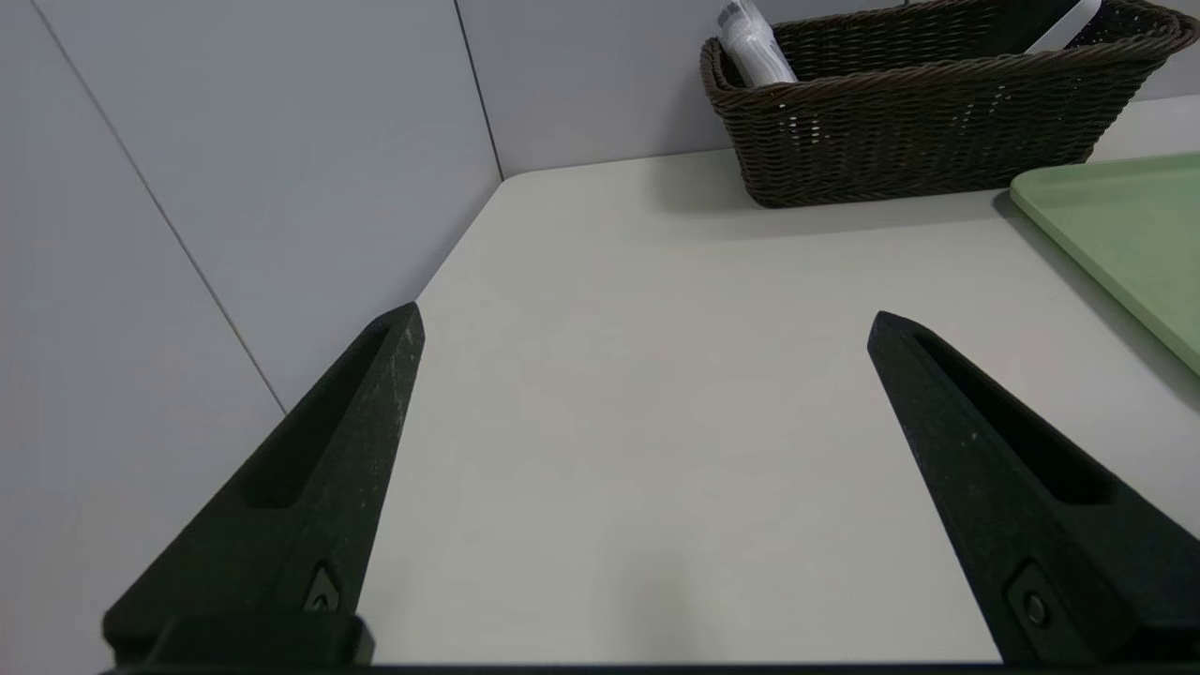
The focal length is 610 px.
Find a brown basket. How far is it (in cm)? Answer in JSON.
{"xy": [928, 131], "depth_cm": 41.2}
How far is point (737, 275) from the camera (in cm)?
40.3
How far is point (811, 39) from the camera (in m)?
0.53
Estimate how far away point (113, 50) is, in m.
0.24
